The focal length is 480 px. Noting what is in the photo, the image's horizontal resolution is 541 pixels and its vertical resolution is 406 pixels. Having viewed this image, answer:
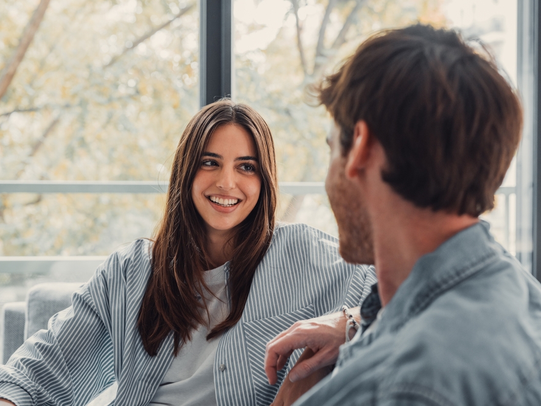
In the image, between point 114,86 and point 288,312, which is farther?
point 114,86

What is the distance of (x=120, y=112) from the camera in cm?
288

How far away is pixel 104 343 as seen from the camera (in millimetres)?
1358

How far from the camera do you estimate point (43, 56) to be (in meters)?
2.82

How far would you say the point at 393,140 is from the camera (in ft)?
1.94

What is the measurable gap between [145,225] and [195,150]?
66.5 inches

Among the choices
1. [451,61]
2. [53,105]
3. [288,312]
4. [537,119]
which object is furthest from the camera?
[53,105]

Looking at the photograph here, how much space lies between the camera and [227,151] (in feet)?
4.44

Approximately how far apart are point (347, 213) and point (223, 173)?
2.32 feet

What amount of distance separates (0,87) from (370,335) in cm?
291

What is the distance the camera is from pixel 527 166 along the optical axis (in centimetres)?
221

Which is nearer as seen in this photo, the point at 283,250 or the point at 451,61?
the point at 451,61

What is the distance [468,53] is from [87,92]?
263 cm

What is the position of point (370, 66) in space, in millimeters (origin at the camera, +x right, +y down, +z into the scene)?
(130, -177, 619)

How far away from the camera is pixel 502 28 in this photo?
2.37 metres

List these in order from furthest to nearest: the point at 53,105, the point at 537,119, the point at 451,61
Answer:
the point at 53,105 > the point at 537,119 > the point at 451,61

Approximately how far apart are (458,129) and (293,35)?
2773 mm

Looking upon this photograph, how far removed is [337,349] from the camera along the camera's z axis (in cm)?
95

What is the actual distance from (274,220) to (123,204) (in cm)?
169

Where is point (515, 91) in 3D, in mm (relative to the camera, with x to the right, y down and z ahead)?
(310, -141, 604)

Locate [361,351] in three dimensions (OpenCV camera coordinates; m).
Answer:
(0.11, 0.17, 0.55)

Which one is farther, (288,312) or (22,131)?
(22,131)

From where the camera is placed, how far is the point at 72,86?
284 centimetres
